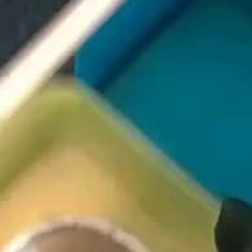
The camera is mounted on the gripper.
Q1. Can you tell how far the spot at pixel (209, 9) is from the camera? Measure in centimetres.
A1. 28.2 centimetres.

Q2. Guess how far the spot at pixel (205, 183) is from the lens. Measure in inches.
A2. 9.8 inches or so.

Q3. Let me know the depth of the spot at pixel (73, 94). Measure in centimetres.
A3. Around 18.5 centimetres.

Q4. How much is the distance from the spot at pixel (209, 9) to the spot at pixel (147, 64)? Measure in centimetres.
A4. Roughly 5.4 centimetres.

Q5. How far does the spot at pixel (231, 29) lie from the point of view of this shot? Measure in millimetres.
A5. It's roughly 279 millimetres from the lens.

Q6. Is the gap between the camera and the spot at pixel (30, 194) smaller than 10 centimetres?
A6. No

